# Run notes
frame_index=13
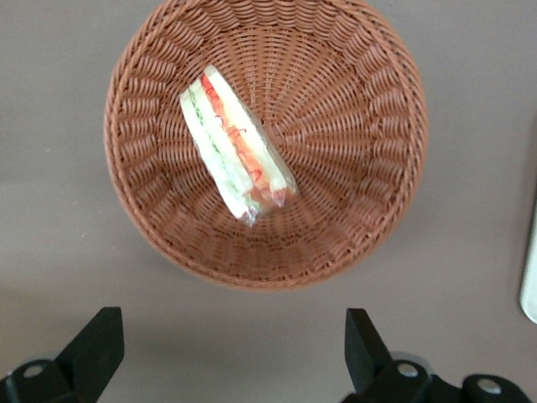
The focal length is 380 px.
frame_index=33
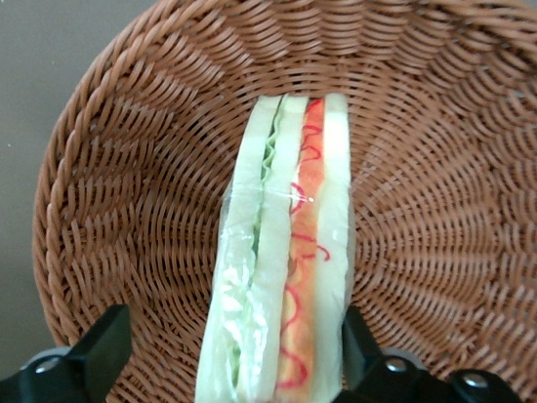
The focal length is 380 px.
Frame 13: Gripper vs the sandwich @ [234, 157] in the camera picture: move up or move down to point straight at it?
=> Up.
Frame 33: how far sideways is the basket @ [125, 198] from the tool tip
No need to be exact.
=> Left 0.07 m.
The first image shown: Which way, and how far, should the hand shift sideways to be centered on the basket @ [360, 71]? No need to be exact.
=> Right 0.11 m.
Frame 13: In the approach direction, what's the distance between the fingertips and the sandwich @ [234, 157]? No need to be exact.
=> 0.15 m.
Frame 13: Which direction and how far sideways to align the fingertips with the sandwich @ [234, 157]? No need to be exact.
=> Left 0.01 m.
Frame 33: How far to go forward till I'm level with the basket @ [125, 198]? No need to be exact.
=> 0.06 m.
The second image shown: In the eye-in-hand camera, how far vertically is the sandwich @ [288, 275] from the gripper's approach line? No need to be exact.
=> Up 0.02 m.
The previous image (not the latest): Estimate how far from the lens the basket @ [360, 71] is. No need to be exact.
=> 0.36 m.
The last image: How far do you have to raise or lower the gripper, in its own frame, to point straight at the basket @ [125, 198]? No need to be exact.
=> Up 0.04 m.
